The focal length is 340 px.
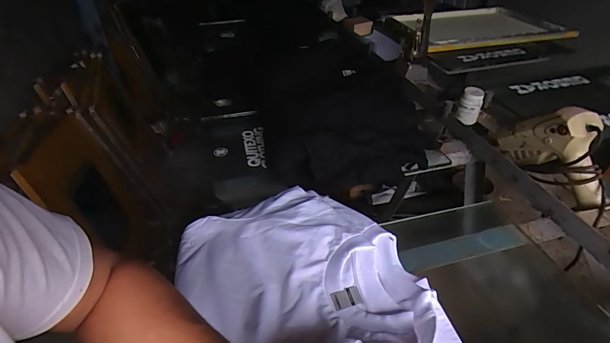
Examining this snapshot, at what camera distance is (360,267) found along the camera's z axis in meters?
0.540

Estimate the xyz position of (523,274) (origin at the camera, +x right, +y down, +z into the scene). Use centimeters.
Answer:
(100.4, 47.1, 157.9)

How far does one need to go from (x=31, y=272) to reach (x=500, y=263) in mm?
1824

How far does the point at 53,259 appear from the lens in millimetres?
266

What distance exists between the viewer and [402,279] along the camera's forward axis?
53.5cm

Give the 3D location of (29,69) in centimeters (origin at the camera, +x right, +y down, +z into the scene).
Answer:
(-119.7, -44.3, 146.0)

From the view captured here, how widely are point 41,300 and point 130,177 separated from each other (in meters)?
1.648

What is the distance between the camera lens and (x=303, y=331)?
48.2 centimetres

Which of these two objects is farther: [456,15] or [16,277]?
[456,15]

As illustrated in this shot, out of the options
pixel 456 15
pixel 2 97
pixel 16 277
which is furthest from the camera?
pixel 456 15

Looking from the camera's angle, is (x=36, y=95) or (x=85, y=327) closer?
(x=85, y=327)

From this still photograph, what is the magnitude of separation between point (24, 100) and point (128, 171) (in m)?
0.533

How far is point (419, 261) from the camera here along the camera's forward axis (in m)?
0.659

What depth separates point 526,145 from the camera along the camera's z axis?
0.860m

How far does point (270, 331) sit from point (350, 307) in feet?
0.390

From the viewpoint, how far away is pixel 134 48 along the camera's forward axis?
2.307 meters

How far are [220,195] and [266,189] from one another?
11.1 cm

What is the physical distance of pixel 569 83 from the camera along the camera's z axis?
138.8cm

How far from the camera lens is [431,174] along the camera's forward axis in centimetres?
237.4

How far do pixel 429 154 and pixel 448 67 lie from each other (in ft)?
3.010

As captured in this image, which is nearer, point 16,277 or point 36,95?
point 16,277

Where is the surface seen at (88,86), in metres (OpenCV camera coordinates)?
(-1.002, -0.392, 1.561)

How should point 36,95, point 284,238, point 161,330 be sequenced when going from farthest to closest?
point 36,95
point 284,238
point 161,330
